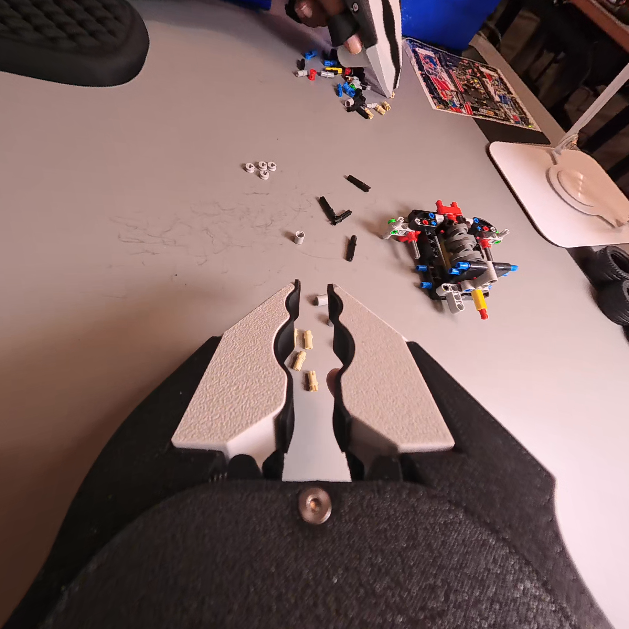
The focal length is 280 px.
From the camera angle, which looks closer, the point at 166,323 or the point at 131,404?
the point at 131,404

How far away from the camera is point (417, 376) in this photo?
0.08 meters

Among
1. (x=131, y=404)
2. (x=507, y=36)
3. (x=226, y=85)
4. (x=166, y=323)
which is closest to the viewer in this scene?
(x=131, y=404)

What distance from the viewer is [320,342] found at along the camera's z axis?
0.623ft

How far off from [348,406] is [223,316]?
129mm

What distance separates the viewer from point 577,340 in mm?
256

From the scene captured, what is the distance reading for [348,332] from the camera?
99 millimetres

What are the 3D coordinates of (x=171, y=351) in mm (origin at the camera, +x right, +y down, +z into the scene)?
(-84, 22, 164)

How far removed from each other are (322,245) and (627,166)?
2030mm

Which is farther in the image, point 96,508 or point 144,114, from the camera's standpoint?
point 144,114

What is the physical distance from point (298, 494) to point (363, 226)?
8.93 inches

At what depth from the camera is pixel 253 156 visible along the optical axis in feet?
0.80

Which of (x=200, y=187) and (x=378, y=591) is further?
(x=200, y=187)

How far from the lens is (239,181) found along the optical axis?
228 millimetres

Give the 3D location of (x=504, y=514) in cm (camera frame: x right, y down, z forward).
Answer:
(3.6, 3.7, 5.2)

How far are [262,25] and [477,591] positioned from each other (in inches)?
19.73

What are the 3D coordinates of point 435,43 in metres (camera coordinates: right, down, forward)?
(0.198, -0.445, 0.446)

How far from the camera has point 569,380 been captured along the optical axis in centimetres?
23.3

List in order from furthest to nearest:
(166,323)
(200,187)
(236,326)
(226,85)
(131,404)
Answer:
(226,85), (200,187), (166,323), (131,404), (236,326)

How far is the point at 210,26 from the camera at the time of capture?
12.05 inches

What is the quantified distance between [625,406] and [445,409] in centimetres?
29.2

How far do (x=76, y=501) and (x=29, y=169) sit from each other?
0.23m

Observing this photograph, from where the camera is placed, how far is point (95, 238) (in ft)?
0.59
